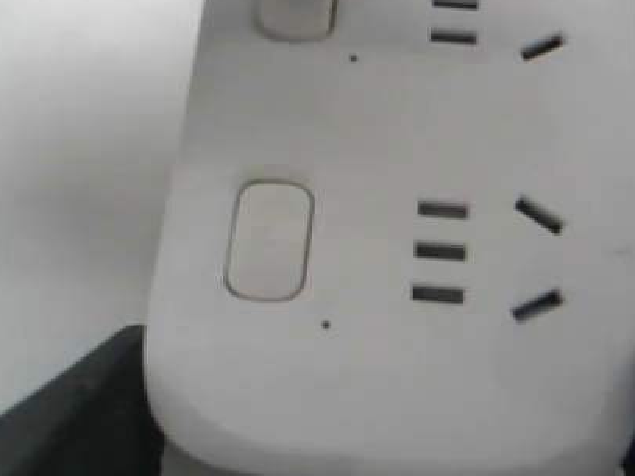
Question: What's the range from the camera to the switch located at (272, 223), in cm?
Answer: 10.3 centimeters

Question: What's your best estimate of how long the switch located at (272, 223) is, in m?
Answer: 0.016 meters

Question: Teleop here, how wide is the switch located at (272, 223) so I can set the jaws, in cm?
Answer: 1.0 centimeters

